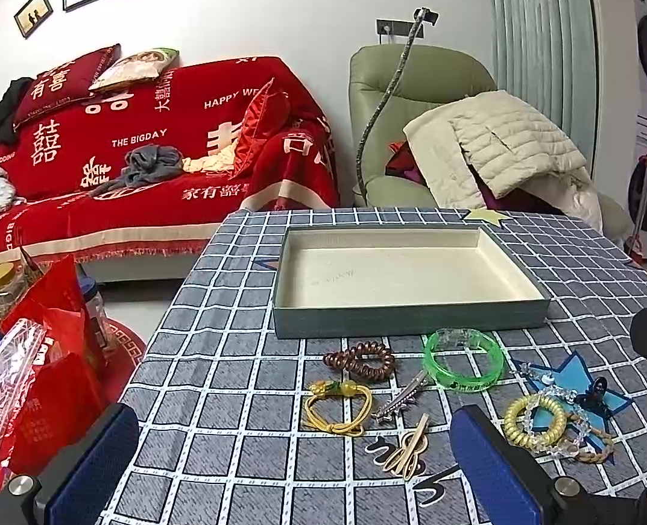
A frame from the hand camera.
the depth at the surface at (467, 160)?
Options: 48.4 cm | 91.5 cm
91.5 cm

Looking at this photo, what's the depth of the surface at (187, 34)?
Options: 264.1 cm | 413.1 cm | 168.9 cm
168.9 cm

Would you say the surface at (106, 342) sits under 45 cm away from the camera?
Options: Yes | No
No

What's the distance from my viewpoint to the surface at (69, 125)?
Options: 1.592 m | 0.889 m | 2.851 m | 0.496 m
1.592 m

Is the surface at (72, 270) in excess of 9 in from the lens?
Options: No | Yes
Yes

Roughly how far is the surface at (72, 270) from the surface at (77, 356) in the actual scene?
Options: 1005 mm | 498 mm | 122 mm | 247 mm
247 mm

